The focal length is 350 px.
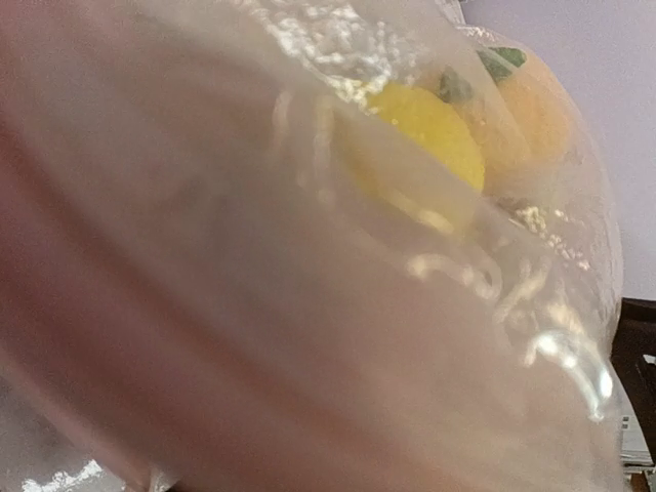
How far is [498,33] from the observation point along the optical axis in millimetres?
540

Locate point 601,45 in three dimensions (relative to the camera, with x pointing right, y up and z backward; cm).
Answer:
(48.7, 37.8, -42.2)

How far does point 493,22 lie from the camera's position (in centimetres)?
54.0

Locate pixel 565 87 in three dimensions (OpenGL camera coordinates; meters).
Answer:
(0.424, 0.303, -0.488)

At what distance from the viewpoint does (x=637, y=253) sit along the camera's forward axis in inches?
17.92

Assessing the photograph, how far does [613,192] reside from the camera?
0.47m

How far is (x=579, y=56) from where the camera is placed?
45.5 centimetres

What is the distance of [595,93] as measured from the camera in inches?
17.91

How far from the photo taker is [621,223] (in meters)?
0.47

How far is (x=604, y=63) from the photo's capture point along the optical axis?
42.8cm

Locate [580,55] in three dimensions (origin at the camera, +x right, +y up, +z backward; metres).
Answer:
(0.453, 0.362, -0.453)

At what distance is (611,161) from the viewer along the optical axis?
462 millimetres
